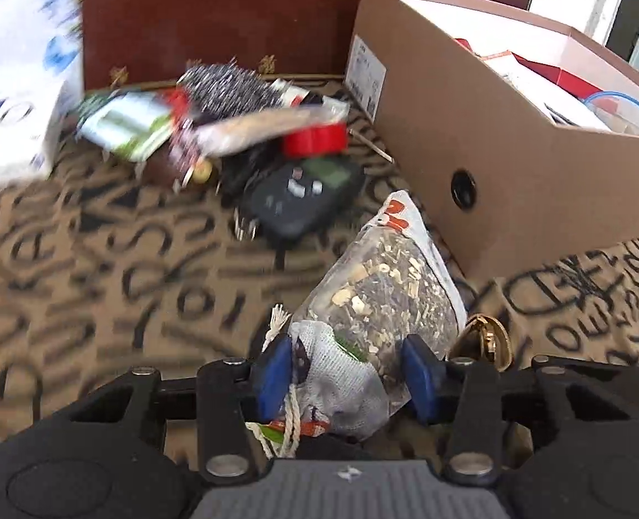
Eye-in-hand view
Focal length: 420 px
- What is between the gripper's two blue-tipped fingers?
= A small see-through bag of dried plant bits.
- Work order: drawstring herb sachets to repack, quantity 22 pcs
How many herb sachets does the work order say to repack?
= 22 pcs
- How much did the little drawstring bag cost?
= The photo can't tell us that.
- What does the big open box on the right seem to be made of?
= It looks like it's made of brown cardboard.
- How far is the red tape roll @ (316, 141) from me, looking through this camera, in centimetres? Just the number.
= 27
